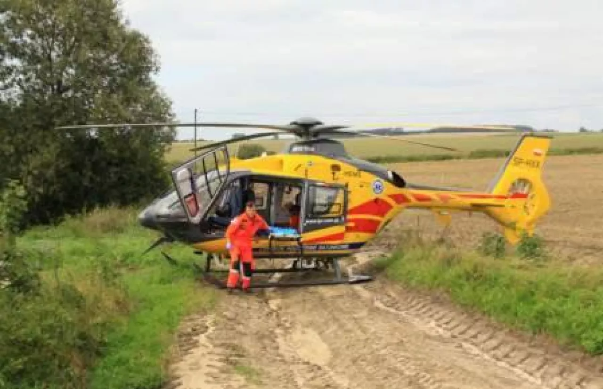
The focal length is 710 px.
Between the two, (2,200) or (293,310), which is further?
(293,310)

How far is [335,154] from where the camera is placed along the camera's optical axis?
46.2 feet

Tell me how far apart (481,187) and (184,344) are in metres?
27.7

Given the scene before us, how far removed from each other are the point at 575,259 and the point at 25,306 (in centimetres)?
1094

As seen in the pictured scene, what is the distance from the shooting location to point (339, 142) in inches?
559

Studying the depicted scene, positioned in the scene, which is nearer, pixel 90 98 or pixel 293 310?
pixel 293 310

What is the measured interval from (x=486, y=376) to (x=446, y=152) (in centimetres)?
5588

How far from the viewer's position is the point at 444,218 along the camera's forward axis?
50.4 ft

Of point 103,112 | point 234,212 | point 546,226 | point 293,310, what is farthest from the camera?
point 103,112

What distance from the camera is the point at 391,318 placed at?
10.2 m

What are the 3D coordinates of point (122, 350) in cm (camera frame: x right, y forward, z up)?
(-208, 819, -181)

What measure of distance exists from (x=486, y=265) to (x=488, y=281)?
0.55 metres

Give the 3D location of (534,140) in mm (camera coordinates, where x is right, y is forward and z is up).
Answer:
(5298, 16016, 1224)

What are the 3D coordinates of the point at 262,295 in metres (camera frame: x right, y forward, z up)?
(-0.68, 12.29, -1.75)

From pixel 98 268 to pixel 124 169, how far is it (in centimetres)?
1592

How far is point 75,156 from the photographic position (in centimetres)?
2572

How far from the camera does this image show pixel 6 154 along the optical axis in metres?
24.7

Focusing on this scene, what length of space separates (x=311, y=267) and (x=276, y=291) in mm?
2001

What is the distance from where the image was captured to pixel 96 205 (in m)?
25.8

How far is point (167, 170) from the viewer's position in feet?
95.8

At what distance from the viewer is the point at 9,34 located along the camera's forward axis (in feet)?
81.9

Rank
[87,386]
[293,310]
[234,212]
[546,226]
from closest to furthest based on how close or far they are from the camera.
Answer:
[87,386], [293,310], [234,212], [546,226]

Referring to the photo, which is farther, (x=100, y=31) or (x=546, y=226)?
(x=100, y=31)
